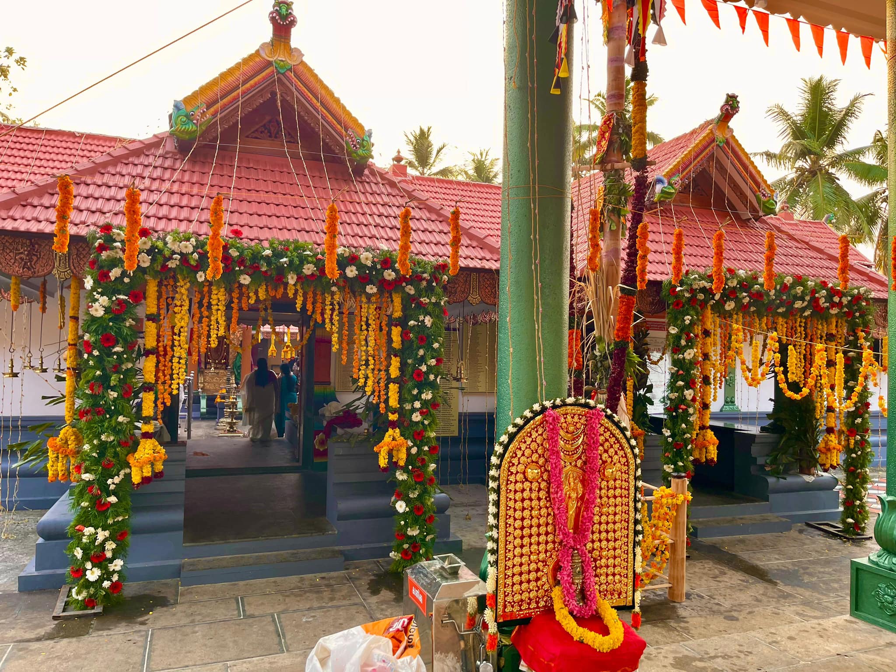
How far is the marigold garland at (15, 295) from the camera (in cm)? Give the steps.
Edges: (15, 276), (14, 311)
True size ≈ 36.0 cm
Size in pixels = √((15 - 14)² + (311 - 276)²) = 35 px
Focal length ≈ 590 px
Distance from the camera = focal length · true size / size in pixels = 590 · 36.0 / 35 = 606.9 cm
